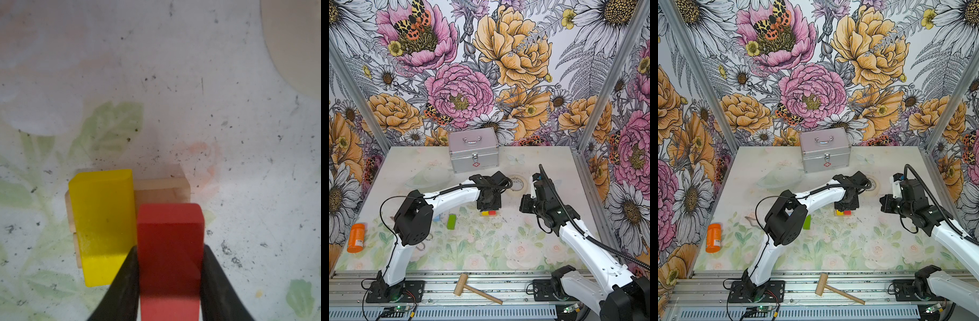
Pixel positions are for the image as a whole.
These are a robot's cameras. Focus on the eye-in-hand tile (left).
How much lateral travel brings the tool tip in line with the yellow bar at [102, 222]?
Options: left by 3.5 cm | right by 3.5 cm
left by 3.5 cm
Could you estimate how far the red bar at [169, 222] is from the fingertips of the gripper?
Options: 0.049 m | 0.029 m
0.029 m
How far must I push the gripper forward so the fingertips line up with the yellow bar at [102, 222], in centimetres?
0.9 cm.
